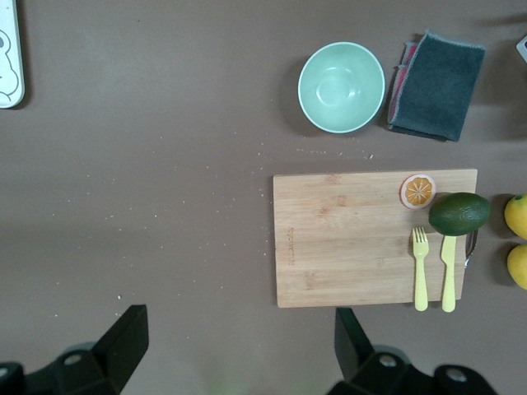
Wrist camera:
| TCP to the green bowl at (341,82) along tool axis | 335 mm |
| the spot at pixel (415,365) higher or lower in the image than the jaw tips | lower |
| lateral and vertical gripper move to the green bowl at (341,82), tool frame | 127 mm right; 196 mm up |
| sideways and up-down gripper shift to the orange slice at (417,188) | 258 mm right; 35 mm up |
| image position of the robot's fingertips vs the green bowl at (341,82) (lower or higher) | lower |
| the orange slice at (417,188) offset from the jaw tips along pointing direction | 349 mm |
